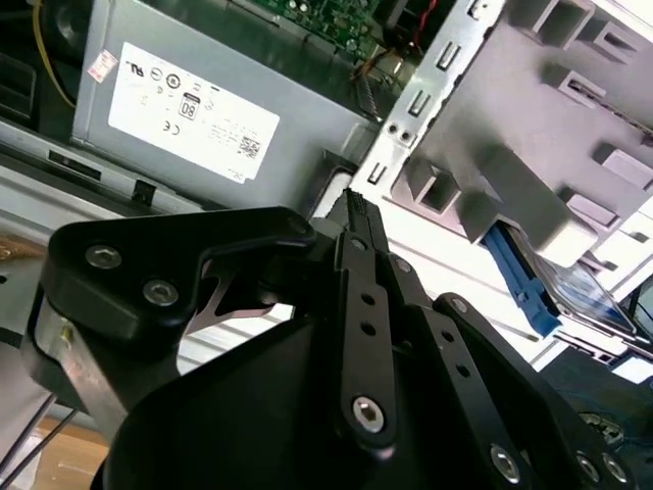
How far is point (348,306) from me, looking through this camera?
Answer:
3.5 in
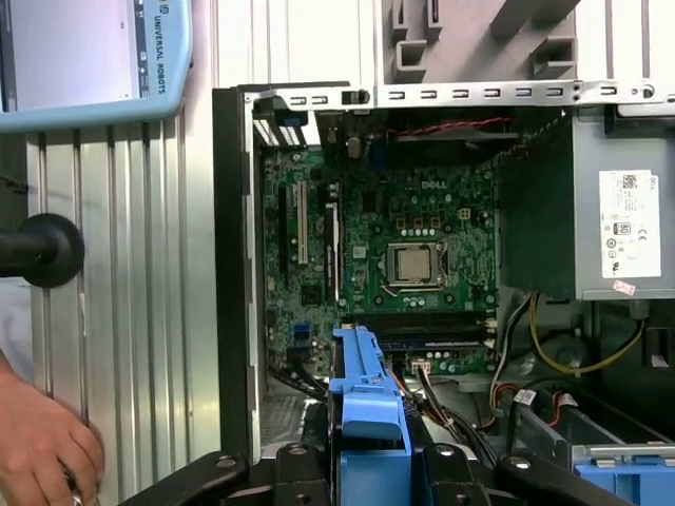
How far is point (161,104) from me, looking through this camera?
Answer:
16.6 in
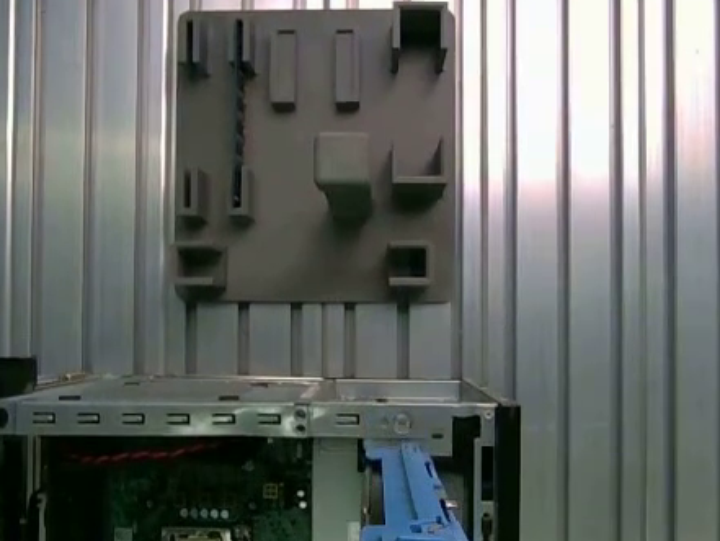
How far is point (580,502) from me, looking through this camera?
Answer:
18.2 in
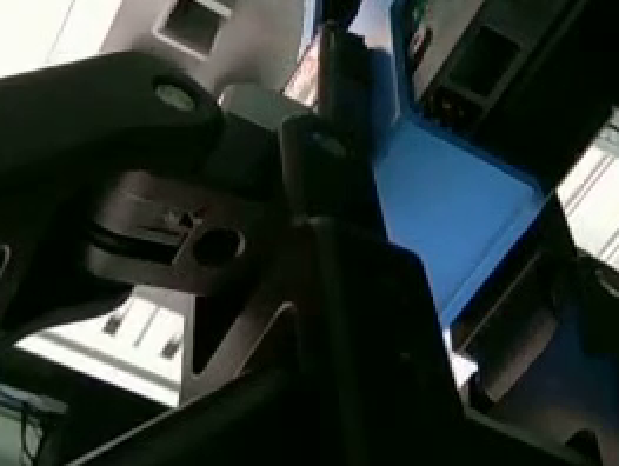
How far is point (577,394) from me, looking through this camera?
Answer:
4.2 in
